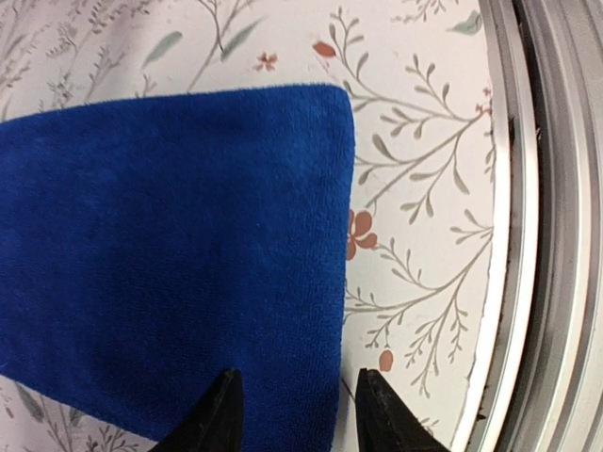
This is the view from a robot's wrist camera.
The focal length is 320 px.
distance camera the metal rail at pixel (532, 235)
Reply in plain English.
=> From the viewpoint of this photo, the metal rail at pixel (532, 235) is 12.3 cm away.
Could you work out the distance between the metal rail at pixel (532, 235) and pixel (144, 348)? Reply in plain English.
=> The distance separating the metal rail at pixel (532, 235) and pixel (144, 348) is roughly 17.4 cm.
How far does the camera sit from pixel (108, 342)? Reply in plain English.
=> The distance between the lens and pixel (108, 342) is 10.7 cm.
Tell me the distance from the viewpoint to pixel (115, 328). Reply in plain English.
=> The picture puts pixel (115, 328) at a depth of 10.7 cm.
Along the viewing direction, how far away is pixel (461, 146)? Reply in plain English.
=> Relative to the camera, pixel (461, 146) sits at a depth of 11.6 cm.
